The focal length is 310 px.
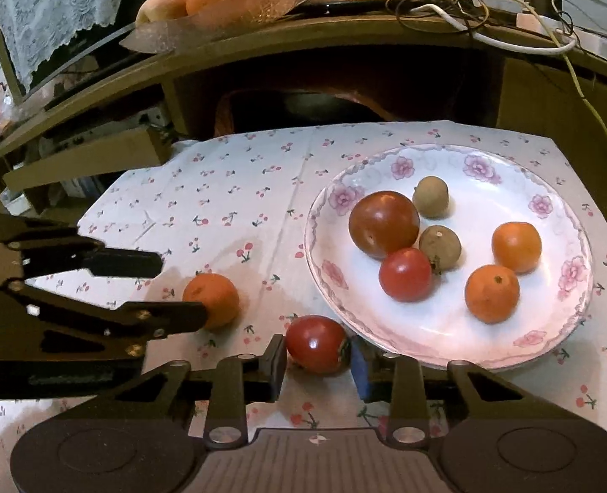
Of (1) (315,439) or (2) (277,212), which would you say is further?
(2) (277,212)

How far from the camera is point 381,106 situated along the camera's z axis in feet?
1.153

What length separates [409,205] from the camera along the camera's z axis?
175 mm

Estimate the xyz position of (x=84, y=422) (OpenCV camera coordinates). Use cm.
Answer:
(-4.9, 3.7, 4.8)

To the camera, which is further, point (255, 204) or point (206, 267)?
point (255, 204)

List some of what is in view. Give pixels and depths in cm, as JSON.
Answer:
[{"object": "orange", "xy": [214, 299], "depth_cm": 17.7}, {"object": "dark red tomato", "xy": [384, 222], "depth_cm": 17.2}, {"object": "floral white plate", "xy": [550, 329], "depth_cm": 11.6}]

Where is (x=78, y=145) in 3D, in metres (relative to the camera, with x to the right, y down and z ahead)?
(-0.382, -0.178, 0.412)

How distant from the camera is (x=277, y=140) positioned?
1.143 feet

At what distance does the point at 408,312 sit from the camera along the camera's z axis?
0.165 m

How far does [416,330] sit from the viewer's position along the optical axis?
0.511ft

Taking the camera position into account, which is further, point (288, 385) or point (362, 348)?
point (288, 385)

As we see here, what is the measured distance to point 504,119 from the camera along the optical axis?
0.941ft

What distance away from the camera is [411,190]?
0.228 m

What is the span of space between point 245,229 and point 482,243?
178mm

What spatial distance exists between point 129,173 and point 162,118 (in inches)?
3.58

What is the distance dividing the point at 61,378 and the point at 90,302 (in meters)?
0.190

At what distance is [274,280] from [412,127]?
8.75 inches

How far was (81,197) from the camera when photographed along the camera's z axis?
26.92 inches
